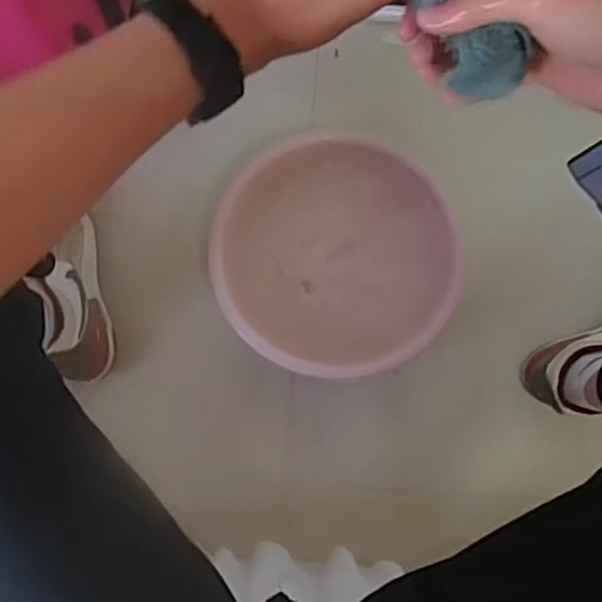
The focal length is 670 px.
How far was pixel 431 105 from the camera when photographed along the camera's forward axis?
1128mm

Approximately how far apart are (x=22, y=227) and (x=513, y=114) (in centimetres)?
94.0

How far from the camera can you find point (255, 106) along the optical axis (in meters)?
1.199

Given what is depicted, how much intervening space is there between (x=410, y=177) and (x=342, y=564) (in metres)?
0.553

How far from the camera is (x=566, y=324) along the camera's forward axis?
106.0 cm

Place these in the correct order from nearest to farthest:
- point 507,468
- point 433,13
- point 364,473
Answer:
point 433,13
point 507,468
point 364,473

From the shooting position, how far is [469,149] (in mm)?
1122

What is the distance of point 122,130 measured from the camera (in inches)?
12.56

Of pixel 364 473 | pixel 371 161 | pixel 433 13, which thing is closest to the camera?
pixel 433 13

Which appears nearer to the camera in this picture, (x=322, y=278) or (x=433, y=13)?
(x=433, y=13)

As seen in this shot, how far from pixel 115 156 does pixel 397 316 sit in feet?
2.443

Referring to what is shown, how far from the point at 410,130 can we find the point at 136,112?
908 millimetres

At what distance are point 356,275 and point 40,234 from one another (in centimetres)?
76.4

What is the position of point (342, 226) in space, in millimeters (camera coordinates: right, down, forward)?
(65, -115, 1039)

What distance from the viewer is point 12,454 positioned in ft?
1.482

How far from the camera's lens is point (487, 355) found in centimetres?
116.3

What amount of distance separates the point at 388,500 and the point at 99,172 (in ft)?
3.491

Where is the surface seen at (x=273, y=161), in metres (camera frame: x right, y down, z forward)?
(-0.042, -0.214, 1.035)

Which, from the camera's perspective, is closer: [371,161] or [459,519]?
[371,161]

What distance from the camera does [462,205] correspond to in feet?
3.782

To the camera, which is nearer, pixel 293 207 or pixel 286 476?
pixel 293 207

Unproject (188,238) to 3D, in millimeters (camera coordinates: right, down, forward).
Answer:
(-211, -117, 1265)

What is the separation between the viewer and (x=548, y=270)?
42.30 inches
